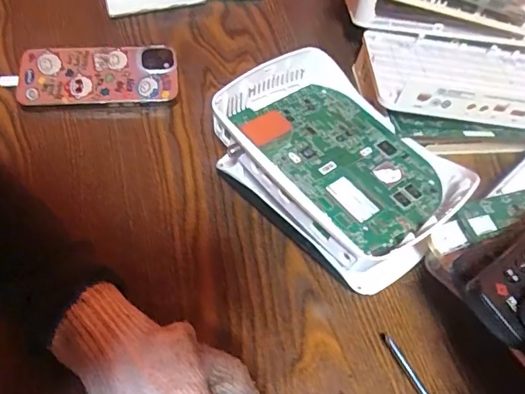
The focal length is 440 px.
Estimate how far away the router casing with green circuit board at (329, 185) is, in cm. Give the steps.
Endpoints: (215, 93), (421, 259)
Physical size ≈ 21.2 cm
Apparent size = √((421 - 215)² + (259 - 93)²) = 265 px
Distance = focal length × physical size / apparent size = 440 × 21.2 / 265 = 35.2 cm
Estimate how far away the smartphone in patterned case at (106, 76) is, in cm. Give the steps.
Endpoints: (18, 79), (178, 74)
Physical size ≈ 15.8 cm
Apparent size = √((178 - 18)² + (79 - 74)²) = 160 px
Distance = focal length × physical size / apparent size = 440 × 15.8 / 160 = 43.5 cm
